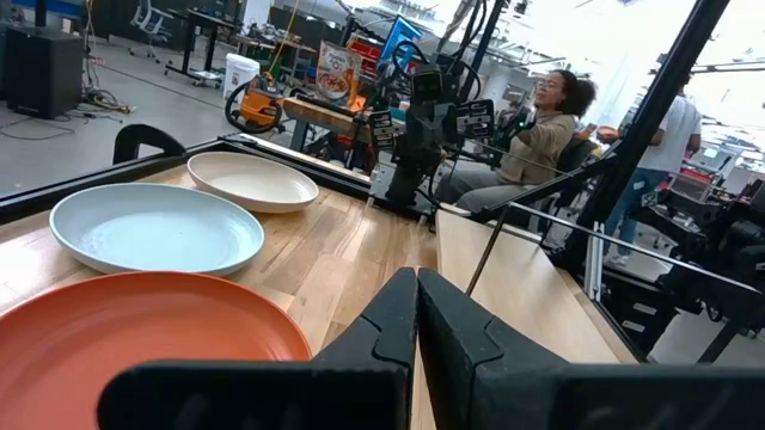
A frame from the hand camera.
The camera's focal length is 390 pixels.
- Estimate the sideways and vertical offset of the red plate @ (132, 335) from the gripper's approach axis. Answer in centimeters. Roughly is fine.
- Left: 20 cm, down: 13 cm.
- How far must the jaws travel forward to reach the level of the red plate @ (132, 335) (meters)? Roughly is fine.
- Approximately 0.15 m.
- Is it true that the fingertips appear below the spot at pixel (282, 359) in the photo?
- No.
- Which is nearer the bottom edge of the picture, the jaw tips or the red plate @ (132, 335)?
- The red plate @ (132, 335).
